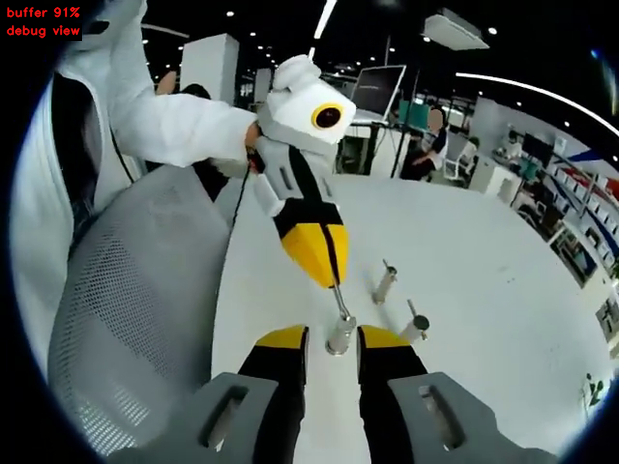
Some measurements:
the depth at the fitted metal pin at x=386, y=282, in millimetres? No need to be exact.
243 mm
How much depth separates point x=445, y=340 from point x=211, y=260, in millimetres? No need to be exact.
78 mm
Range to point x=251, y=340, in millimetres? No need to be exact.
210 mm
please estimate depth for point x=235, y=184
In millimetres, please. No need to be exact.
892 mm
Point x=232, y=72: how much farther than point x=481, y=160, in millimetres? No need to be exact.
774 mm
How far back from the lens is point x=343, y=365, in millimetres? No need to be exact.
198 mm
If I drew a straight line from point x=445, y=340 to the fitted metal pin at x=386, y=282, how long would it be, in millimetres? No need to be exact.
127 mm
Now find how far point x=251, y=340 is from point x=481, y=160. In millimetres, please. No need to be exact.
3661 mm
